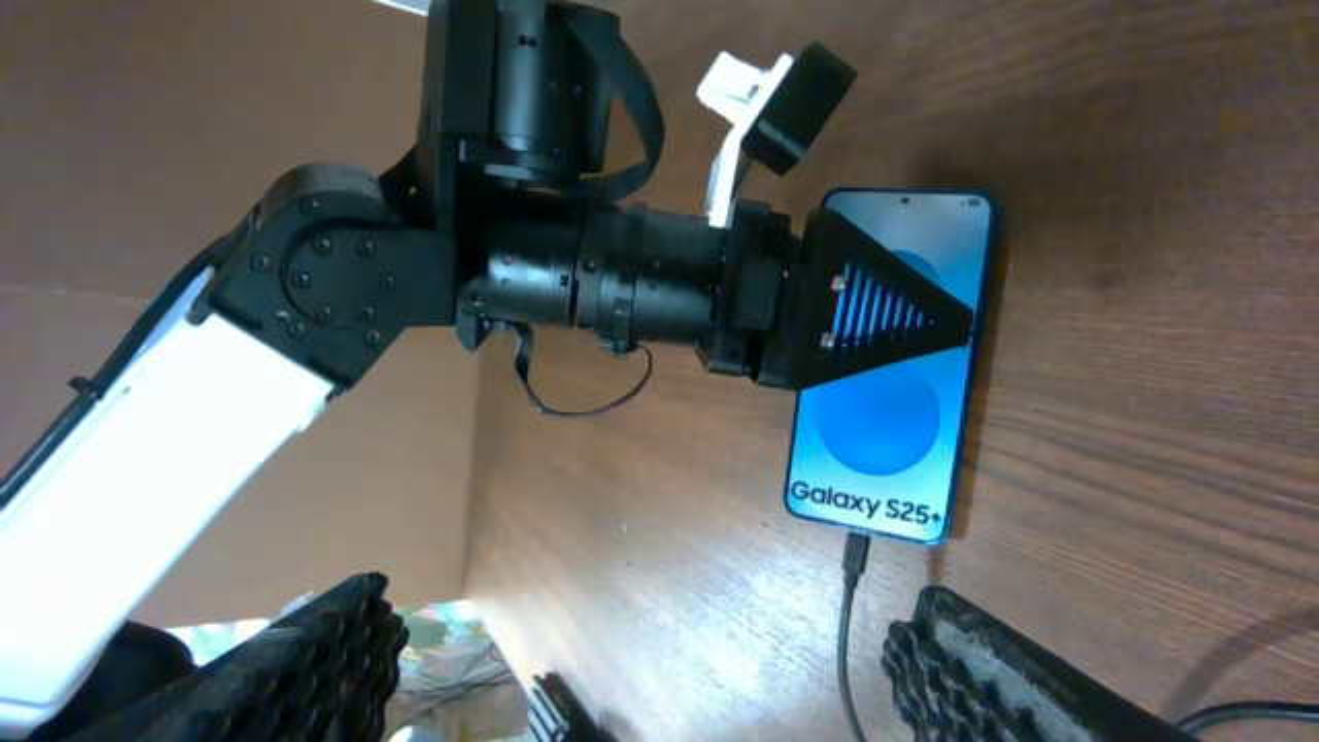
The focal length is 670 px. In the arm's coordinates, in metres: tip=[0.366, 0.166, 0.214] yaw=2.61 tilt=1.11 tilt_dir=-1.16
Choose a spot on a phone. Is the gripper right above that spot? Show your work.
Phone: at (881, 419)
Going straight down, the gripper lands at: (1262, 528)
Error right in the picture ~ -0.131 m
Error up in the picture ~ 0.039 m
Picture right, in the arm's axes = (cos(yaw), sin(yaw)) = (cos(2.61), sin(2.61)) = (-0.862, 0.507)
Picture up, in the arm's axes = (-sin(yaw), cos(yaw)) = (-0.507, -0.862)
Move = error right * picture right + error up * picture up = -0.131 * (-0.862, 0.507) + 0.039 * (-0.507, -0.862) = (0.093, -0.100) m
New position = tip + move = (0.366, 0.166) + (0.093, -0.100) = (0.459, 0.066) m
Length of the move = sqrt(0.093**2 + (-0.100)**2) = 0.137 m
Lined up (within 0.02 m)? 0.137 >= 0.02, so no
